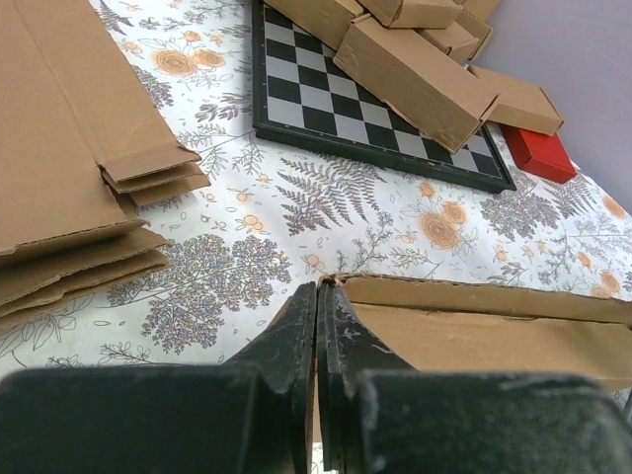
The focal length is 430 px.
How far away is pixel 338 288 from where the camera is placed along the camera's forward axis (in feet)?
0.445

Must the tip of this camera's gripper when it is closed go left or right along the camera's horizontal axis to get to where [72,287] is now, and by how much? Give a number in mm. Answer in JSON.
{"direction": "left", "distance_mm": 129}

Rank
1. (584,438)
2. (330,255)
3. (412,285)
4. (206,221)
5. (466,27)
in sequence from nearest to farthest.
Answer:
(584,438) < (412,285) < (206,221) < (330,255) < (466,27)

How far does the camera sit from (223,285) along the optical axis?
0.304 m

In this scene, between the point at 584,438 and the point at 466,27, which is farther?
the point at 466,27

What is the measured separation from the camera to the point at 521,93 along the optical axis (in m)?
0.590

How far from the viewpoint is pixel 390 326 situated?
0.170 m

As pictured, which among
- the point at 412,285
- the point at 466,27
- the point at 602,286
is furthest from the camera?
the point at 466,27

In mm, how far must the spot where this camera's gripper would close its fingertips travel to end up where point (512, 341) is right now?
102

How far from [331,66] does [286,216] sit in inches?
8.93

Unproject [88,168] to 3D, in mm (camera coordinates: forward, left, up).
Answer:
(292, 154, 47)

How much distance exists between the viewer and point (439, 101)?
457 mm

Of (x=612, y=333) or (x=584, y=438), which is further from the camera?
(x=612, y=333)

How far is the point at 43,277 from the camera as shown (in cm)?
20.8

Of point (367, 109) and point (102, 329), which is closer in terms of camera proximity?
point (102, 329)

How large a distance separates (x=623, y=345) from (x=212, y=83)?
40.3 cm

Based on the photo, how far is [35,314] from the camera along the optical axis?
214 mm

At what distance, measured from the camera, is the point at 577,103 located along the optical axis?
0.640m

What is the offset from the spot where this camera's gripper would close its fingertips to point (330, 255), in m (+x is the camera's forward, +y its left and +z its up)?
(0.207, -0.010, 0.005)

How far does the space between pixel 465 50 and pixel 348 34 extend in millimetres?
201

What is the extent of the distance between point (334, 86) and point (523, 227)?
0.898 ft

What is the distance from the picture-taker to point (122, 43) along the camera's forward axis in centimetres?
41.6

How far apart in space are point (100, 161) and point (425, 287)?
242 mm

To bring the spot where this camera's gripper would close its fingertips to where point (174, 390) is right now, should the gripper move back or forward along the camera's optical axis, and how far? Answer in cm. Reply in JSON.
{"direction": "back", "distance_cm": 11.7}

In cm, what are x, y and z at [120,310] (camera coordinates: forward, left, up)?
(26.8, 12.2, -4.6)

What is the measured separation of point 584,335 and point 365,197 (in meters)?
0.239

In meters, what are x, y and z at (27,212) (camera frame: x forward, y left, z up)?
(0.255, 0.172, 0.014)
